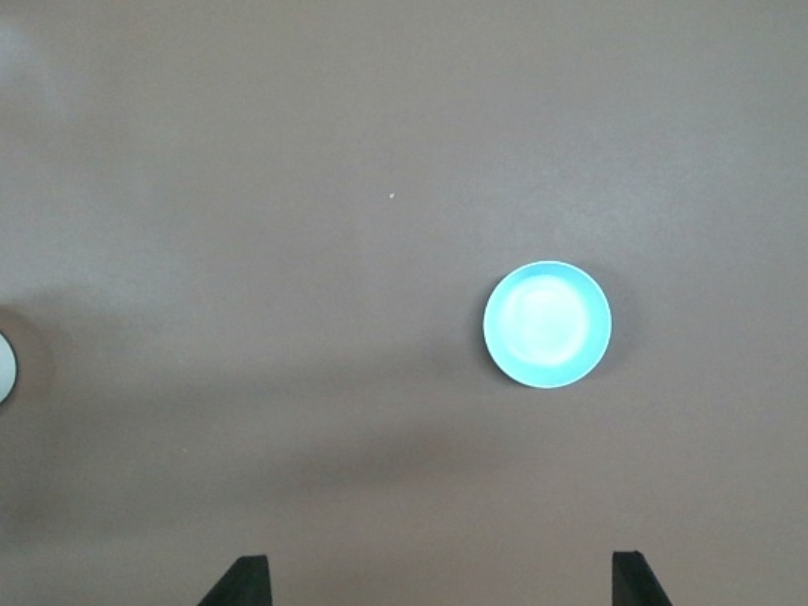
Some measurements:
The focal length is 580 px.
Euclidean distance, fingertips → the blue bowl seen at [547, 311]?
424 mm
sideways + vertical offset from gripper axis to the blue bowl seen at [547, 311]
right by 81 mm, up by 52 mm
